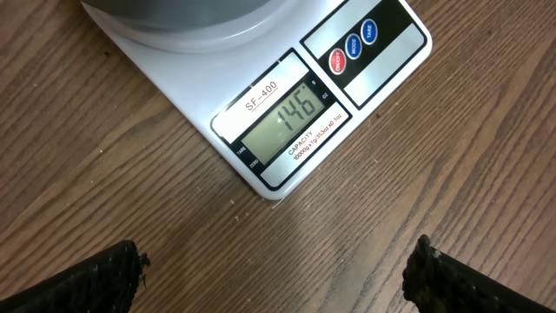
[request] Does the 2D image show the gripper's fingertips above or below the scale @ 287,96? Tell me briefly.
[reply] The gripper's fingertips appear below the scale @ 287,96 in the 2D image.
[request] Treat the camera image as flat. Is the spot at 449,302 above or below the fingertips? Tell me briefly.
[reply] The spot at 449,302 appears below the fingertips in the camera image.
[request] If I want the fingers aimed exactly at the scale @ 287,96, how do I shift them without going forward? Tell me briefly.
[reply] 5 mm right and 31 mm up to line up with the scale @ 287,96.
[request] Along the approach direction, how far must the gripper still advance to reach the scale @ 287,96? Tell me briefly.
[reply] 95 mm ahead.
